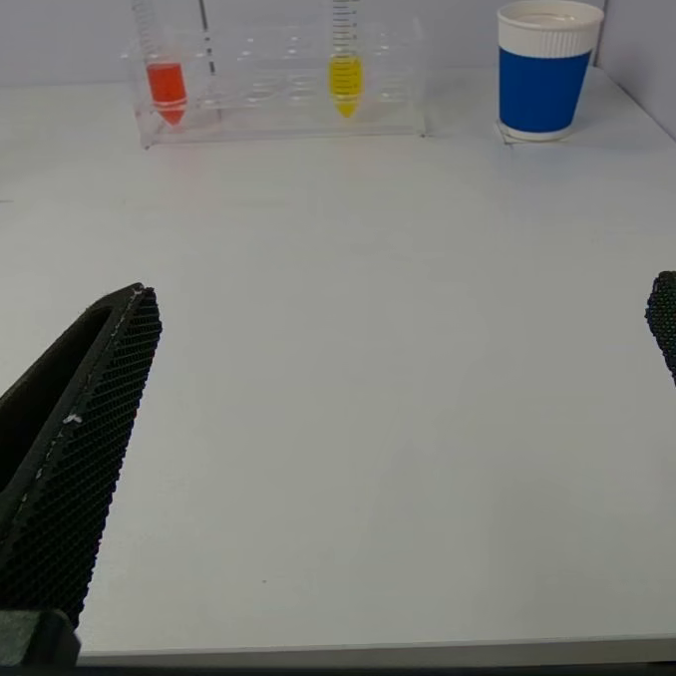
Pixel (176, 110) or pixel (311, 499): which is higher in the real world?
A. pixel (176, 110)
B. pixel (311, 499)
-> A. pixel (176, 110)
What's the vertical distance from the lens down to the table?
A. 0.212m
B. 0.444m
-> A. 0.212m
